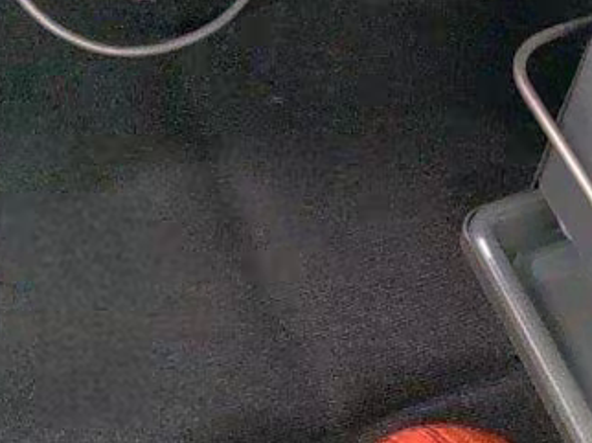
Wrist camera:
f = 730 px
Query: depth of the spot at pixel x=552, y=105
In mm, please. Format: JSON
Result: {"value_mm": 257}
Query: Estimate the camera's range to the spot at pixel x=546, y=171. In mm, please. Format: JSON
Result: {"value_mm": 194}
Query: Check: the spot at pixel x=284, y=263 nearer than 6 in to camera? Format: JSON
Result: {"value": false}
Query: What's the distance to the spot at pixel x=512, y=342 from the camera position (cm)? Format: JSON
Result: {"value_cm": 22.2}
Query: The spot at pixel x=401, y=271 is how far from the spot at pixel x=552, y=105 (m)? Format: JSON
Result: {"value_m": 0.084}
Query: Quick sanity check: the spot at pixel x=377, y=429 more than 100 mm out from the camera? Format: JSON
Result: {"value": true}
